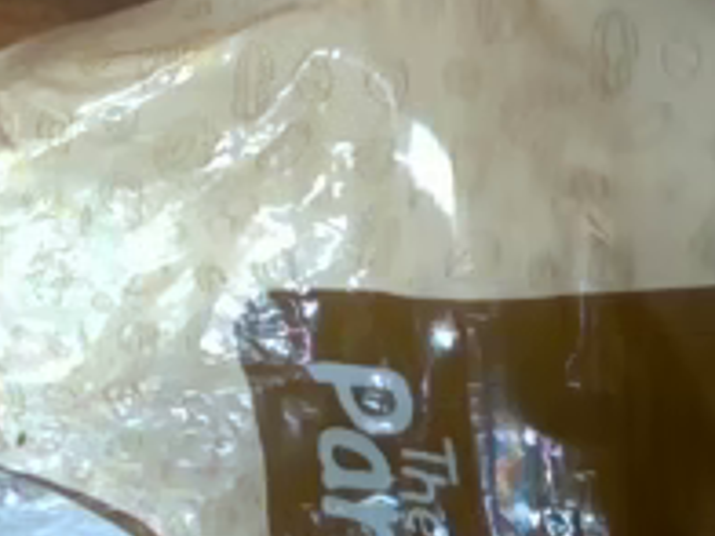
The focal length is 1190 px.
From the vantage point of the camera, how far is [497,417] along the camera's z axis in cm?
13.1

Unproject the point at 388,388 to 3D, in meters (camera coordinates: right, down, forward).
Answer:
(0.004, 0.014, 0.136)

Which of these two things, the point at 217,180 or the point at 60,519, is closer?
the point at 217,180

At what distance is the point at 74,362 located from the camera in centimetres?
14.6

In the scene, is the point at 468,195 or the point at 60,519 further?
the point at 60,519

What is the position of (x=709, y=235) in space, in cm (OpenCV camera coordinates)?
(3.9, -0.4, 12.9)

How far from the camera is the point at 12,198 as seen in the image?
0.141 m

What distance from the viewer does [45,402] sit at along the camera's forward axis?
150mm

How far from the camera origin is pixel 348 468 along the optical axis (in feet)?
0.462

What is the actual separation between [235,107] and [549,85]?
0.035 m

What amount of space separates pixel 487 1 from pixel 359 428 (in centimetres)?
5.1

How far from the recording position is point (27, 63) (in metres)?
0.146

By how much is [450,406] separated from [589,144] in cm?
3.3

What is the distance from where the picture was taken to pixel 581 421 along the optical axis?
0.130m

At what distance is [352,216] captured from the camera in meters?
0.132

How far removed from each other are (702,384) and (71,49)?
8.5cm

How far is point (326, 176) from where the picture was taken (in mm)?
131

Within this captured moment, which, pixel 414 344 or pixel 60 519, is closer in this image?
pixel 414 344

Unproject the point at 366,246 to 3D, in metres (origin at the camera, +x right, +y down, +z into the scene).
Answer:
(0.001, -0.003, 0.132)

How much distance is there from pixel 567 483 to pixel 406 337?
0.024m
